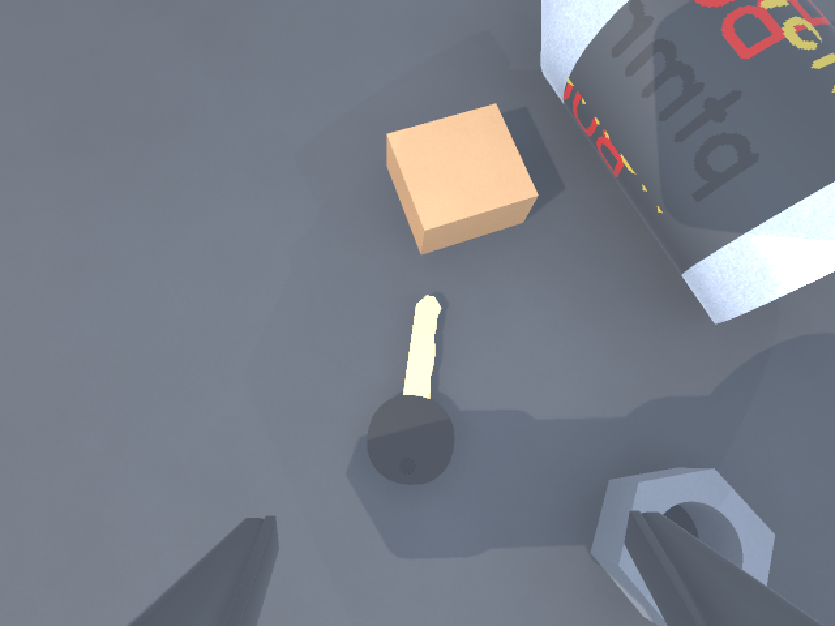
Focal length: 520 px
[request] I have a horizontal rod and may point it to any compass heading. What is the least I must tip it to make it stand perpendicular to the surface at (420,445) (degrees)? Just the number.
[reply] 90
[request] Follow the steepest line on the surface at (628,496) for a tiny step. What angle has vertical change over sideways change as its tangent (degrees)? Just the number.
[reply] 89
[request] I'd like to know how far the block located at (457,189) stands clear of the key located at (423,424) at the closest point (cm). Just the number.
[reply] 1.3
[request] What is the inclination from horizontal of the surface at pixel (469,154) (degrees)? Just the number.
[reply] 0
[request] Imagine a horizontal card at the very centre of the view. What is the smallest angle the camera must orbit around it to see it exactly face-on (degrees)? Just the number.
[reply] 16
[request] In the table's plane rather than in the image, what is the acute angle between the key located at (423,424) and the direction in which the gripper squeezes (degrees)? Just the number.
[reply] 89
